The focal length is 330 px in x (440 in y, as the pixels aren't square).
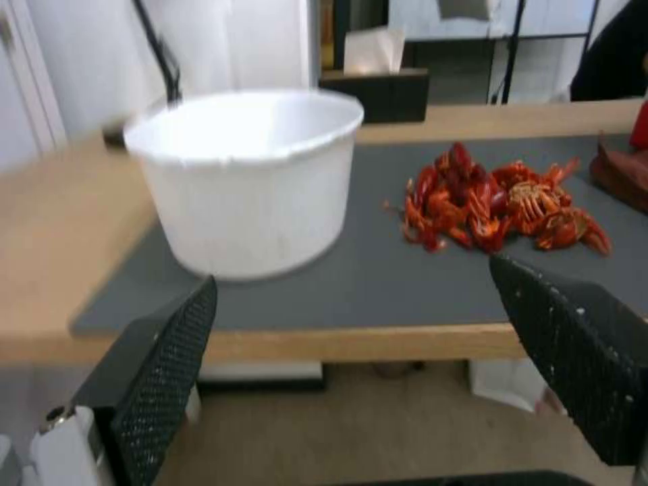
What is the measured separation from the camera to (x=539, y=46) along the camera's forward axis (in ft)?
8.426

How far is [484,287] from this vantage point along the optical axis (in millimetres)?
285

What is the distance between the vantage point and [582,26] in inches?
94.15

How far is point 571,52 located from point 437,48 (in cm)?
109.6

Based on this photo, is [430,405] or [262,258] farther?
[430,405]

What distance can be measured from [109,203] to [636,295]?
1.923ft

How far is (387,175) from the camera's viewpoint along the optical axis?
49.7cm

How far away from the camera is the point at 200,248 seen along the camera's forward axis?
10.53 inches

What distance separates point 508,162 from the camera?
1.676 ft

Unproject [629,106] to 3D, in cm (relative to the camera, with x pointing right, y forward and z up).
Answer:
(72.3, 77.0, 24.4)

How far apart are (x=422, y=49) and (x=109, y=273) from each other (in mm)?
2665

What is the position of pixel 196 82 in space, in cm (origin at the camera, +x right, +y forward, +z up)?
(-33.0, 84.4, 31.4)

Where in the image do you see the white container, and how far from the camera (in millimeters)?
(246, 179), 233 millimeters

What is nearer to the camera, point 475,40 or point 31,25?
point 31,25

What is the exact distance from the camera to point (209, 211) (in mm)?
245

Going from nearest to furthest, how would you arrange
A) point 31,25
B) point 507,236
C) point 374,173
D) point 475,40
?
1. point 507,236
2. point 374,173
3. point 31,25
4. point 475,40

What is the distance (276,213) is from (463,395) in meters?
1.005

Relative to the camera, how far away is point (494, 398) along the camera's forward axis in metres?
1.035
